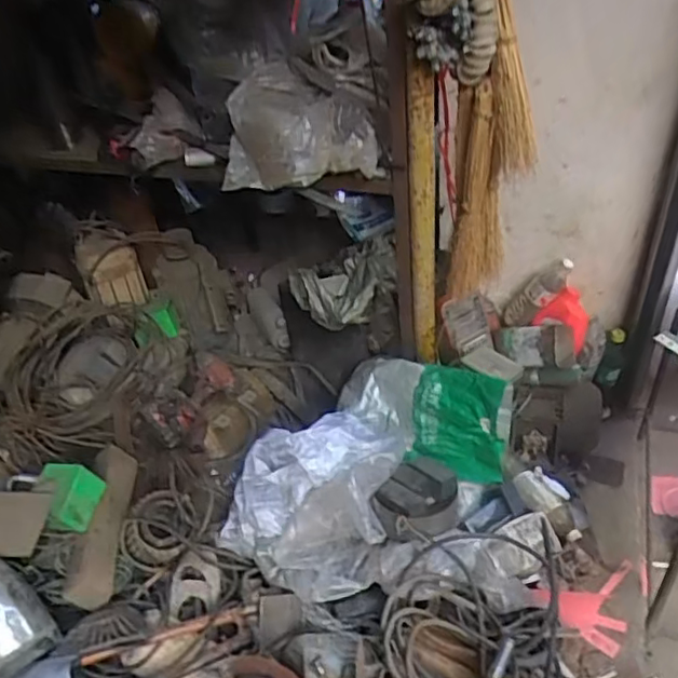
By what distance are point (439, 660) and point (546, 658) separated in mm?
199

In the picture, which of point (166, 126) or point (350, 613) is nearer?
point (350, 613)

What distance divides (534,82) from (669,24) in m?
0.242

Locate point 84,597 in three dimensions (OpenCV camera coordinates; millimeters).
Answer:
(-507, 516, 1308)

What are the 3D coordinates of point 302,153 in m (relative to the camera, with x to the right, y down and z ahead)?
(-0.069, -0.355, 1.255)

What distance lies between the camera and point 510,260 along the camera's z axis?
1580 millimetres

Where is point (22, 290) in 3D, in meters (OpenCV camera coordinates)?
(-0.850, -0.129, 1.757)

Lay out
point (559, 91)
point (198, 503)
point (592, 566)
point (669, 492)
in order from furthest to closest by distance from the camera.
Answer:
point (669, 492)
point (198, 503)
point (592, 566)
point (559, 91)

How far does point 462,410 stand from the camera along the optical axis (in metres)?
1.439

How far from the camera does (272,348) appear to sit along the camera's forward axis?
2118 mm

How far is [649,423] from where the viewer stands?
1.927 m

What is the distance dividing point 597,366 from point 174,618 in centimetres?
116.0

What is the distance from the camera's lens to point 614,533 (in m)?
1.550

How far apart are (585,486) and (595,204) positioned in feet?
2.240

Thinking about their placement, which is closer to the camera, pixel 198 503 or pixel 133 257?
pixel 198 503

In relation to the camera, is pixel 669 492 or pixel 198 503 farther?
pixel 669 492

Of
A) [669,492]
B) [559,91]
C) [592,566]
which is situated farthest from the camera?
[669,492]

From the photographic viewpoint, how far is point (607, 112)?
54.20 inches

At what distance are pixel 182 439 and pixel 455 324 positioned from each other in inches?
28.23

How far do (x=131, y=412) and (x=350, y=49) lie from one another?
38.26 inches

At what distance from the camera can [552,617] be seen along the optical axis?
1.194m

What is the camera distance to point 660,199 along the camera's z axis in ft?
4.695

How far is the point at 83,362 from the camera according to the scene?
1.754m
